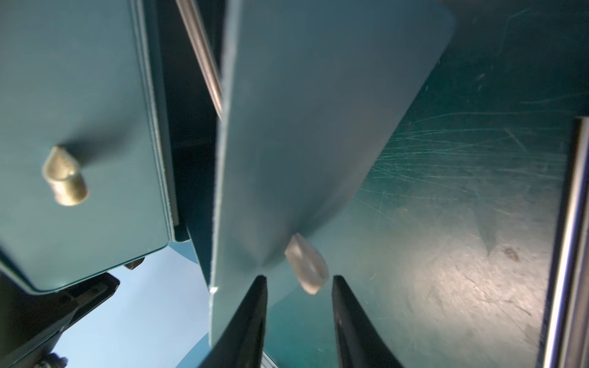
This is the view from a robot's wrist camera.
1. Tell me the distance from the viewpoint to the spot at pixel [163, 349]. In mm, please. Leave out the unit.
572
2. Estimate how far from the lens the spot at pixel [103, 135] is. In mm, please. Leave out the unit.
96
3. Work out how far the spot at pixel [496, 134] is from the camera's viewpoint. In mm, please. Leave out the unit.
115
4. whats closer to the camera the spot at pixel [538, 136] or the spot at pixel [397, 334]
spot at pixel [538, 136]
